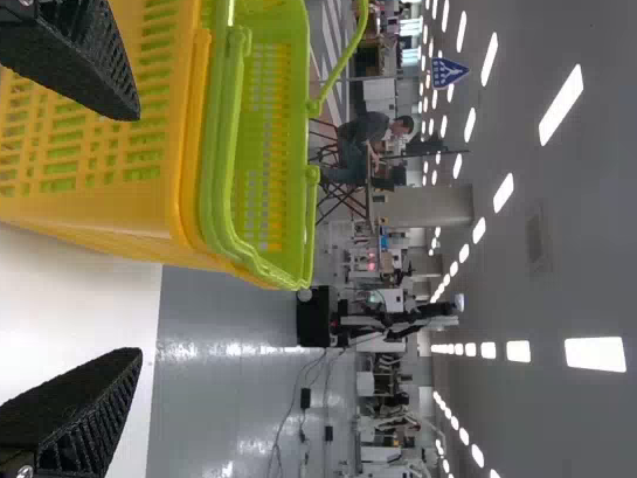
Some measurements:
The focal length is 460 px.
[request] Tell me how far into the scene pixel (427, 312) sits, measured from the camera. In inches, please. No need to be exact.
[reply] Maybe 173 inches.
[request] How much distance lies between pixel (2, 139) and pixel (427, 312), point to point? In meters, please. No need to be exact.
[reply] It's about 4.33 meters.
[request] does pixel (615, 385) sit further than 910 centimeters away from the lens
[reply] No.
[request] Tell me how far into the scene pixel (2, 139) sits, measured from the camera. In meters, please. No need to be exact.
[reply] It's 0.34 meters away.
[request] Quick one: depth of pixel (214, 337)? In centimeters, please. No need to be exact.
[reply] 254 centimeters from the camera.
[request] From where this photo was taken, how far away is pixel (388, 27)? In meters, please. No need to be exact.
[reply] Somewhere near 8.37 meters.
